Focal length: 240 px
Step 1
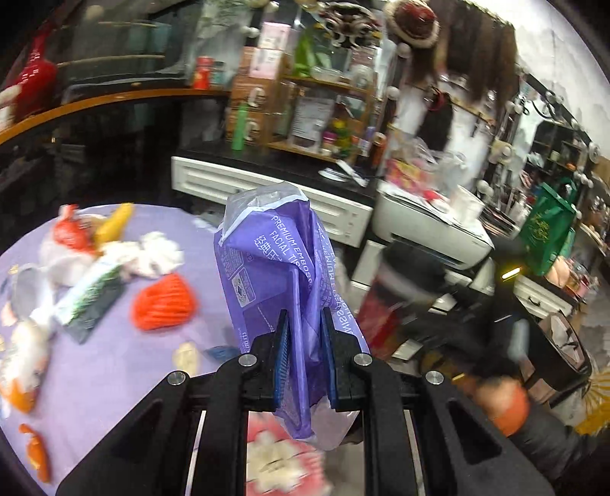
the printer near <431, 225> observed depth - 60 centimetres
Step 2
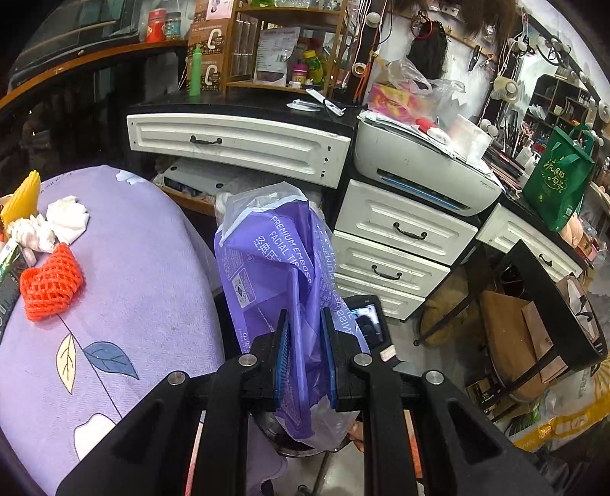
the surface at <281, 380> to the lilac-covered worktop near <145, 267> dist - 18 centimetres
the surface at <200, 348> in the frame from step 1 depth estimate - 23 centimetres
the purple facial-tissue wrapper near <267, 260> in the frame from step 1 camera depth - 12 centimetres
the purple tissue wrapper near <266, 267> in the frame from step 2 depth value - 12 centimetres
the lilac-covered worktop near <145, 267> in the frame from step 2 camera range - 18 centimetres
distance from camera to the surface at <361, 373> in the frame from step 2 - 7 centimetres
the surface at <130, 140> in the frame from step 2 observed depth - 61 centimetres
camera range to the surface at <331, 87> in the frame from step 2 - 59 centimetres
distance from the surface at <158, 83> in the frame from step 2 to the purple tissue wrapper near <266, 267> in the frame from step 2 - 139 centimetres
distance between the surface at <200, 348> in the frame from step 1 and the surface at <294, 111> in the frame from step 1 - 89 centimetres
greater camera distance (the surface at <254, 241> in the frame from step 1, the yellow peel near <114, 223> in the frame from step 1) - the yellow peel near <114, 223> in the frame from step 1
